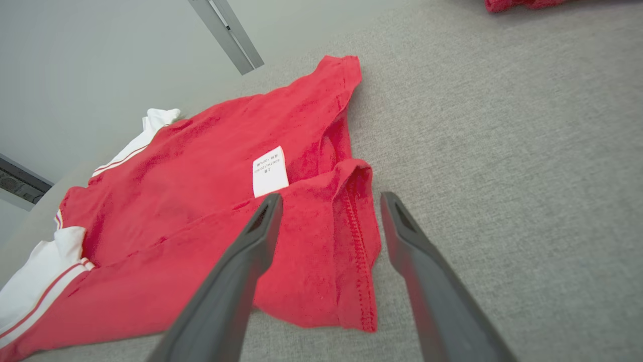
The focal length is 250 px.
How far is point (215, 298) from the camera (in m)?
0.063
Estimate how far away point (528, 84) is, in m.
0.163
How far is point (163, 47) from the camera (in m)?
0.641
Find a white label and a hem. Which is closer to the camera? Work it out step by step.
White label: pixel (270, 169), depth ≈ 17.8 cm
Hem: pixel (359, 236), depth ≈ 13.8 cm
Comparison: 13.8 < 17.8
Closer to the camera: hem
